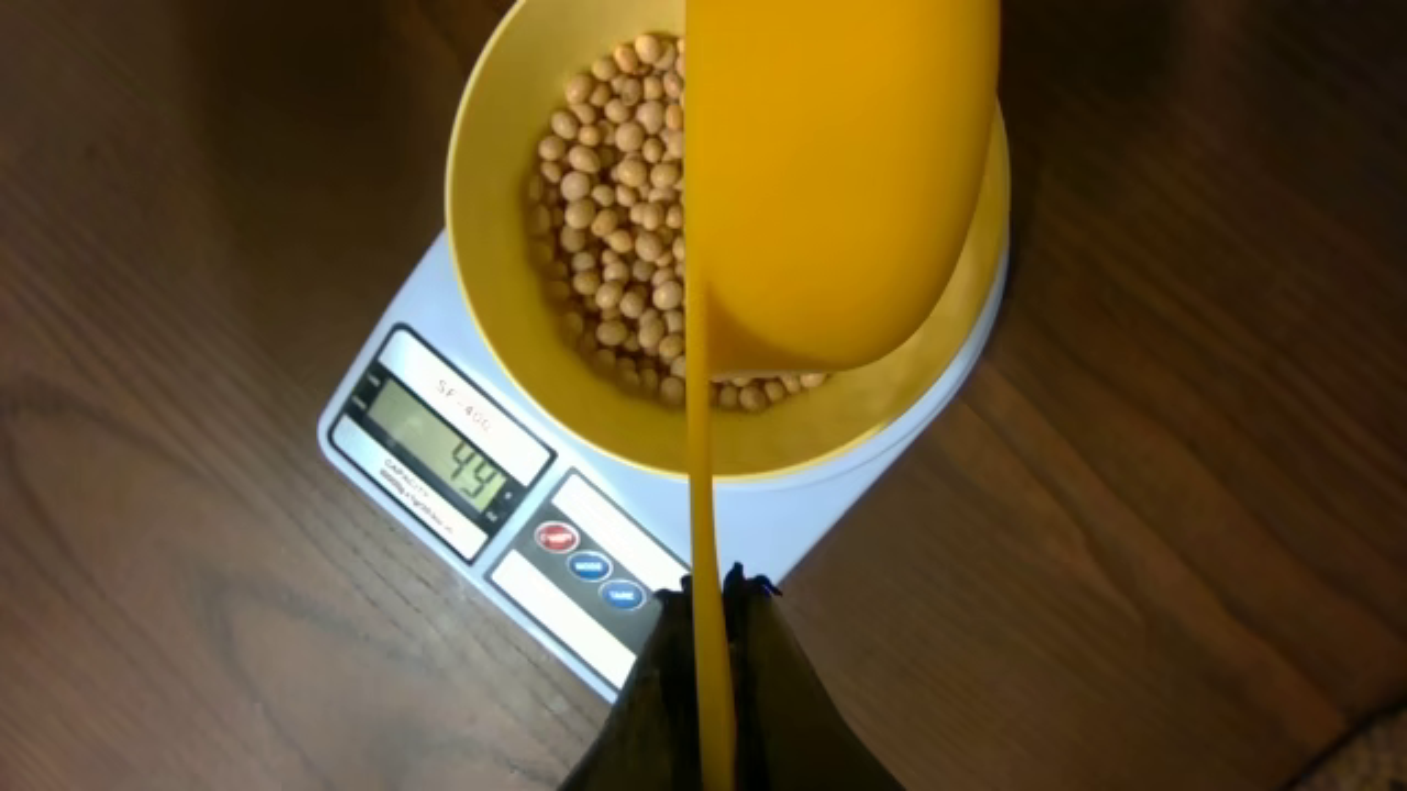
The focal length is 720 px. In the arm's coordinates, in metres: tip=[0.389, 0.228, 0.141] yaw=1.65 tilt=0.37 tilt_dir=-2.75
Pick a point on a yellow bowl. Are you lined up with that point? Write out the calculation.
Yellow bowl: at (755, 451)
Going straight down, the gripper lands at: (746, 475)
Gap right in the picture ≈ 0.004 m
Gap up in the picture ≈ 0.015 m
Picture right, in the arm's axes = (cos(yaw), sin(yaw)) = (cos(1.65), sin(1.65)) = (-0.079, 0.997)
Picture up, in the arm's axes = (-sin(yaw), cos(yaw)) = (-0.997, -0.079)
Move = gap right × picture right + gap up × picture up = 0.004 × (-0.079, 0.997) + 0.015 × (-0.997, -0.079) = (-0.015, 0.003) m
Goal = tip + move = (0.389, 0.228) + (-0.015, 0.003) = (0.374, 0.231) m
Length of the move = √((-0.015)² + 0.003²) = 0.015 m
Lined up (within 0.02 m)? 0.015 < 0.02, so yes
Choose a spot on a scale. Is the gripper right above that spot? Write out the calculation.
Scale: at (550, 519)
Going straight down, the gripper lands at: (746, 475)
Gap right in the picture ≈ -0.065 m
Gap up in the picture ≈ -0.018 m
Picture right, in the arm's axes = (cos(yaw), sin(yaw)) = (cos(1.65), sin(1.65)) = (-0.079, 0.997)
Picture up, in the arm's axes = (-sin(yaw), cos(yaw)) = (-0.997, -0.079)
Move = gap right × picture right + gap up × picture up = -0.065 × (-0.079, 0.997) + (-0.018) × (-0.997, -0.079) = (0.023, -0.063) m
Goal = tip + move = (0.389, 0.228) + (0.023, -0.063) = (0.412, 0.165) m
Length of the move = √(0.023² + (-0.063)²) = 0.067 m
Lined up (within 0.02 m)? 0.067 ≥ 0.02, so no
